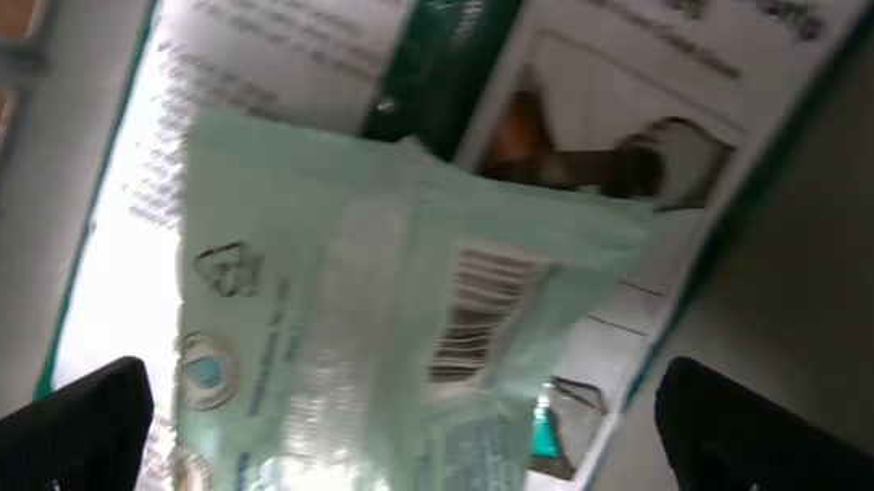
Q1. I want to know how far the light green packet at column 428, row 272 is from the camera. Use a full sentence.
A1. The camera sees the light green packet at column 428, row 272 at a depth of 3.9 inches.

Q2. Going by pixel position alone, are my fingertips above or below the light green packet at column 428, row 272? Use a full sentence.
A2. The fingertips appear below the light green packet at column 428, row 272 in the image.

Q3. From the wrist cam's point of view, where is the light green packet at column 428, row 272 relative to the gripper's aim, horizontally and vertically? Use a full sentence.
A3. To line the gripper up with the light green packet at column 428, row 272, it should move 0.3 inches to the right and 0.7 inches up.

